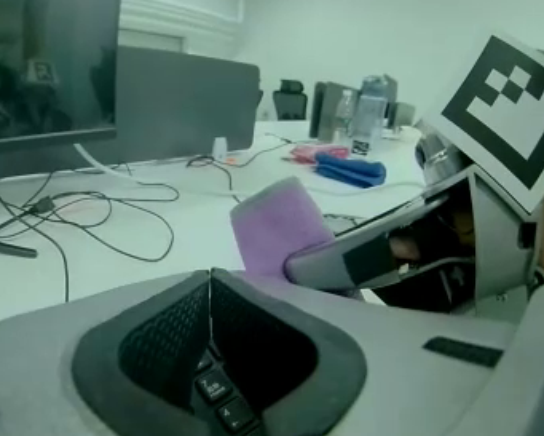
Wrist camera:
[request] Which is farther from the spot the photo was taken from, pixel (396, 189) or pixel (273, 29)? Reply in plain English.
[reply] My answer is pixel (273, 29).
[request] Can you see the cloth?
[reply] Yes.
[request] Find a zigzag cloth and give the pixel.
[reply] I can't answer that: there isn't a zigzag cloth in the photo.
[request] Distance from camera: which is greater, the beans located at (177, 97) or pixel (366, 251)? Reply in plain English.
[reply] This photo doesn't show any beans.
